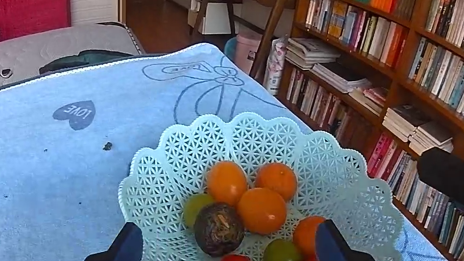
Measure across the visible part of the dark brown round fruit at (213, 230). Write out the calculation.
Real size ≈ 3.6 cm
Edge pixels: (195, 238), (241, 220)
Size in pixels = √((241 - 195)² + (238 - 220)²) = 49 px
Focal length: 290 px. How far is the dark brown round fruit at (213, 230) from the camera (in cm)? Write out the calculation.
Depth = focal length × real size / size in pixels = 290 × 3.6 / 49 = 21.3 cm
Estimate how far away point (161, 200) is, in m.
0.23
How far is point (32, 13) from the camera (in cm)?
209.9
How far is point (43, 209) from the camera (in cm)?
23.0
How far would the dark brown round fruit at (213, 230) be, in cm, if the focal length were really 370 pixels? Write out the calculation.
Depth = focal length × real size / size in pixels = 370 × 3.6 / 49 = 27.2 cm
